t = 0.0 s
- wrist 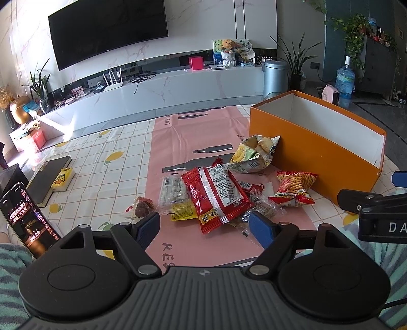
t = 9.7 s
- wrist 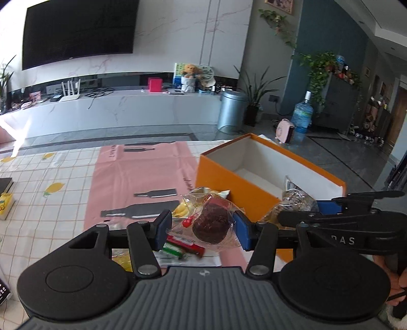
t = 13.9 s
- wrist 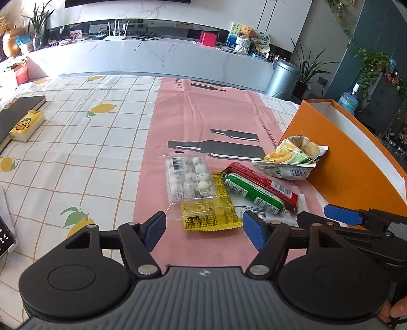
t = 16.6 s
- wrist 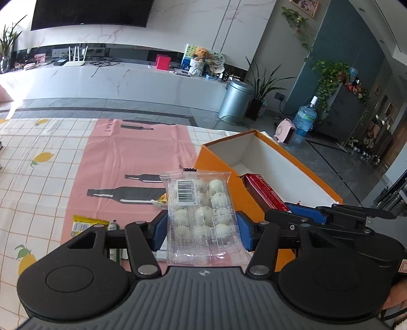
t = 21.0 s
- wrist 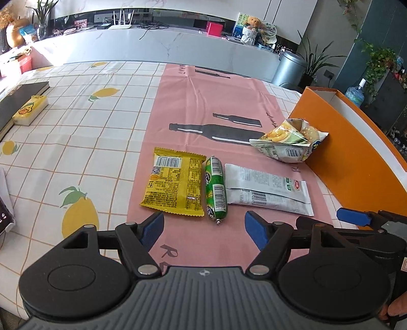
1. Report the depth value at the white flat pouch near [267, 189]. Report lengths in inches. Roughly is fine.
10 inches
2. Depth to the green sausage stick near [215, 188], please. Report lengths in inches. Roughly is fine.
9 inches
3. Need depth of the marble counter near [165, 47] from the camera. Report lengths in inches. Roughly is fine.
55 inches
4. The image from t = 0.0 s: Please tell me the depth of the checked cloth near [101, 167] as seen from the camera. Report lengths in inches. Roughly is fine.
18 inches
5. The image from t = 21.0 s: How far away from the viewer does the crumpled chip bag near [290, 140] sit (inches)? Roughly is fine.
10 inches
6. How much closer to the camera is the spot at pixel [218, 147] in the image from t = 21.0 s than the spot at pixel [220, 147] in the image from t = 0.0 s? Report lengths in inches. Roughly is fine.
8 inches
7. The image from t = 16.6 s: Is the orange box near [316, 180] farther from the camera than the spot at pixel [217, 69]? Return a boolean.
False
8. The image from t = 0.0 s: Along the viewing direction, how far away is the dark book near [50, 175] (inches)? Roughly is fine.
18 inches
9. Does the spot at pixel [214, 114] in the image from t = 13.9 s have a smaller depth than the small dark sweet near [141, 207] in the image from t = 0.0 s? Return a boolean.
False
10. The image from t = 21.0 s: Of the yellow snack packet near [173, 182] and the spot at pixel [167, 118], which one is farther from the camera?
The spot at pixel [167, 118]
